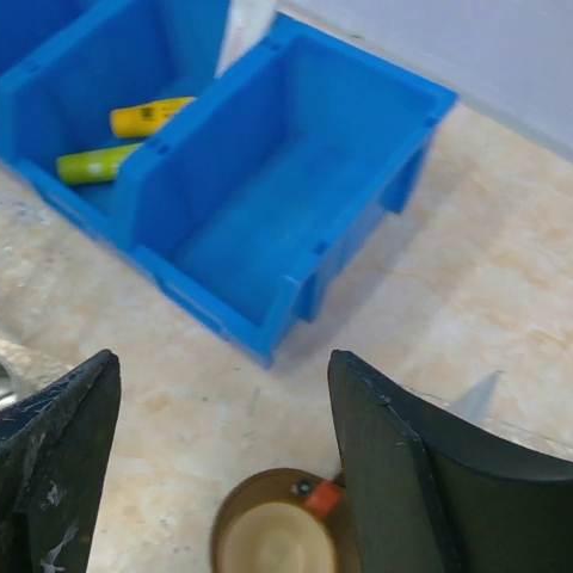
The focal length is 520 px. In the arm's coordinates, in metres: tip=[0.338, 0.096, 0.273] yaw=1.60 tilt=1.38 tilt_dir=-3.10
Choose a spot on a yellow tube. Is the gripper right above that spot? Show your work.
Yellow tube: at (149, 116)
Going straight down, the gripper lands at: (250, 485)
Offset right in the image ≈ -0.095 m
Offset up in the image ≈ 0.342 m
Image right, in the arm's axes = (cos(yaw), sin(yaw)) = (cos(1.60), sin(1.60)) = (-0.029, 1.000)
Image up, in the arm's axes = (-sin(yaw), cos(yaw)) = (-1.000, -0.029)
Move = offset right × image right + offset up × image up = -0.095 × (-0.029, 1.000) + 0.342 × (-1.000, -0.029) = (-0.339, -0.105) m
New position = tip + move = (0.338, 0.096) + (-0.339, -0.105) = (-0.001, -0.009) m
Distance to move = √((-0.339)² + (-0.105)²) = 0.355 m
Lined up (within 0.02 m)? 0.355 ≥ 0.02, so no
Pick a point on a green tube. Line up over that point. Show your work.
Green tube: at (93, 164)
Going straight down, the gripper lands at: (250, 485)
Offset right in the image ≈ -0.145 m
Offset up in the image ≈ 0.286 m
Image right, in the arm's axes = (cos(yaw), sin(yaw)) = (cos(1.60), sin(1.60)) = (-0.029, 1.000)
Image up, in the arm's axes = (-sin(yaw), cos(yaw)) = (-1.000, -0.029)
Move = offset right × image right + offset up × image up = -0.145 × (-0.029, 1.000) + 0.286 × (-1.000, -0.029) = (-0.282, -0.153) m
New position = tip + move = (0.338, 0.096) + (-0.282, -0.153) = (0.056, -0.057) m
Distance to move = √((-0.282)² + (-0.153)²) = 0.321 m
Already lined up (within 0.02 m)? 0.321 ≥ 0.02, so no
